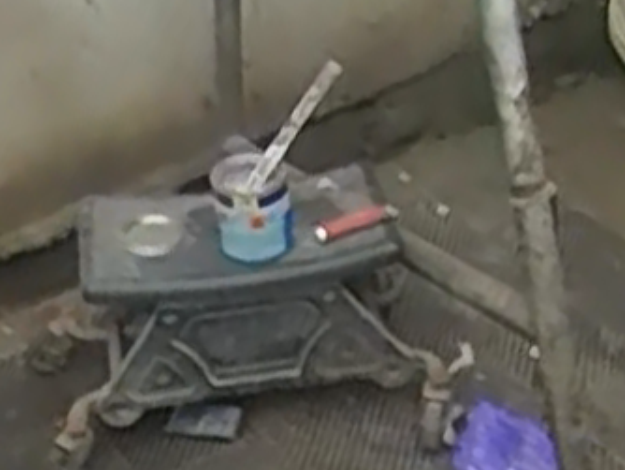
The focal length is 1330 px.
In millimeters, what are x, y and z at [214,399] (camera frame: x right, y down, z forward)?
(-144, 241, 1932)

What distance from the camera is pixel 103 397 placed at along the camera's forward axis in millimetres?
1912

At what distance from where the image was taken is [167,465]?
1988mm

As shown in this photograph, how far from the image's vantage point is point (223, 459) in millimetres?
1987

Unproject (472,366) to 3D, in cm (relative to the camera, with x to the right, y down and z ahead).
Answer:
(25.3, 20.9, 212.6)

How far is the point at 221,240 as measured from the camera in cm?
182.3

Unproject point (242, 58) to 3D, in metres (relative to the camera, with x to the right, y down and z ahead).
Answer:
(-0.129, -0.321, 2.431)

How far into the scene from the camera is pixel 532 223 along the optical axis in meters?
1.684

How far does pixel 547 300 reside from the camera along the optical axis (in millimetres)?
1695

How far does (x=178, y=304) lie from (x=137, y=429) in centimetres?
24.0

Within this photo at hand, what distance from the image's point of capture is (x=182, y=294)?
1.852 metres

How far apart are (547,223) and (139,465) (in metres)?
0.712

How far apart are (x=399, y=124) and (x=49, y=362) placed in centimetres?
102.7

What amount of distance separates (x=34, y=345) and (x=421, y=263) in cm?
65.4

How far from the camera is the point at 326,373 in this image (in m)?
1.952

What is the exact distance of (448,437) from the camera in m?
1.927

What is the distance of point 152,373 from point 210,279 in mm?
173
